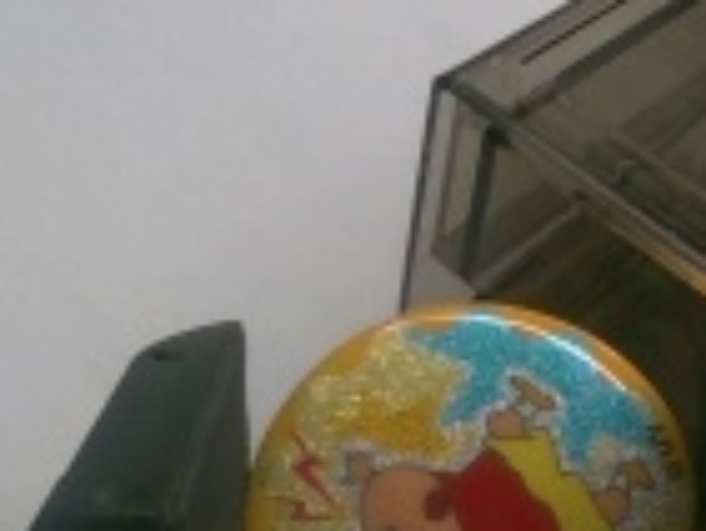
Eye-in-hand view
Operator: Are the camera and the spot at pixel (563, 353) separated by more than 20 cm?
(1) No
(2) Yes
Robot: (1) No
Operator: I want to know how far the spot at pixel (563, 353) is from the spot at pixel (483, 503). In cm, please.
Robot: 1.3 cm
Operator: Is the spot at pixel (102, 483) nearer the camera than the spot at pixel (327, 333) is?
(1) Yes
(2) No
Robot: (1) Yes
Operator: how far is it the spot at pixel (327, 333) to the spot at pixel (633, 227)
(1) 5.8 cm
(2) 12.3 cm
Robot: (2) 12.3 cm
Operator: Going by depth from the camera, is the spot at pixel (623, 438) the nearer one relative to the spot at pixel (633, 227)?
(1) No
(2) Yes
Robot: (2) Yes
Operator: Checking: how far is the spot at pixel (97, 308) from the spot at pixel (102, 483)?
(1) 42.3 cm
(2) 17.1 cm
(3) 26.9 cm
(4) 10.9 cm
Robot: (2) 17.1 cm
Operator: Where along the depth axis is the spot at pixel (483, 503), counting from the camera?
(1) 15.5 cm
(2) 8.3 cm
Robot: (2) 8.3 cm
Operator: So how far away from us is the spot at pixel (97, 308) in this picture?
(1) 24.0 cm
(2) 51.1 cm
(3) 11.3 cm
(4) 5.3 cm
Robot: (1) 24.0 cm
